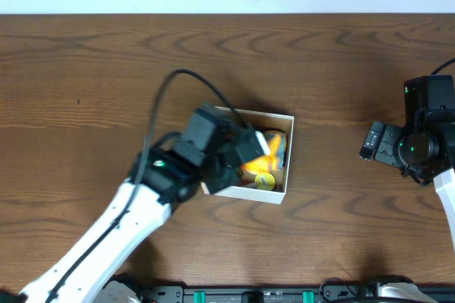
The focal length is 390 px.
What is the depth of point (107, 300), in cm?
60.7
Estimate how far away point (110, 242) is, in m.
0.436
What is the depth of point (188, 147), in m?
0.532
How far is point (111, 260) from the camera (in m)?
0.433
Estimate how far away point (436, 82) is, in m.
0.510
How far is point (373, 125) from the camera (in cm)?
65.7
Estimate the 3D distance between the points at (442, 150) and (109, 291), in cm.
54.3
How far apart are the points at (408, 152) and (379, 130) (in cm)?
10.9
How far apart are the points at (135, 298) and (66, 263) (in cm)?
28.4
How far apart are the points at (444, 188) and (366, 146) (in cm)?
21.5
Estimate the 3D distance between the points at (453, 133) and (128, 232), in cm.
39.6
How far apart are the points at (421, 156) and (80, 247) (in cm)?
41.9
